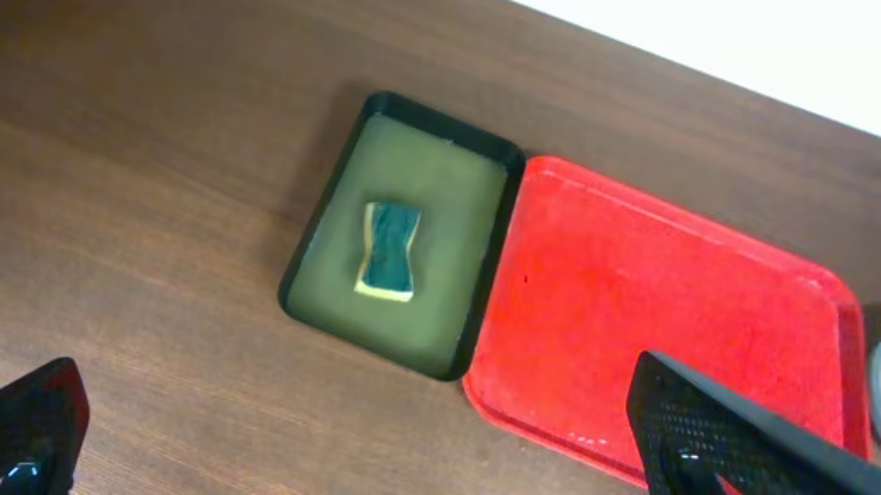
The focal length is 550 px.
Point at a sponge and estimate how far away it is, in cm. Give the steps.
Pixel: (385, 279)
Edge pixels: (382, 299), (395, 204)
Size in the image = √((395 − 382)² + (299 − 204)²) = 96 px
True size ≈ 9.5 cm
Depth = focal length × true size / size in the image = 550 × 9.5 / 96 = 54.4 cm
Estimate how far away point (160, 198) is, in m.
0.556
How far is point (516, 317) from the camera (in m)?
0.560
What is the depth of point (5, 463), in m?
0.075
